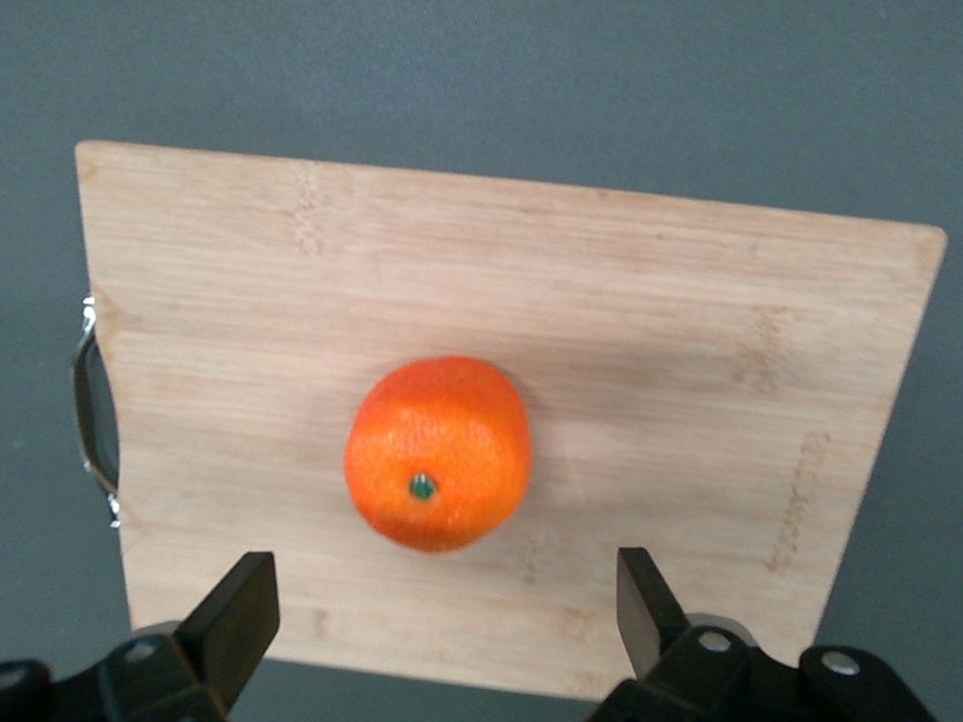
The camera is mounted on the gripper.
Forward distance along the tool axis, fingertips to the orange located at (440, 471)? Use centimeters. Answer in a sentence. Depth-wise, along the approach, the orange located at (440, 471) lies in front of the fingers by 3.1 cm.
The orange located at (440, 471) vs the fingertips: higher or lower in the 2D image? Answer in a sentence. The orange located at (440, 471) is higher in the 2D image.
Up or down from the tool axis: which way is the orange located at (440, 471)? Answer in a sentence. In the gripper's own frame, pointing straight at the orange located at (440, 471) requires the gripper to move up.
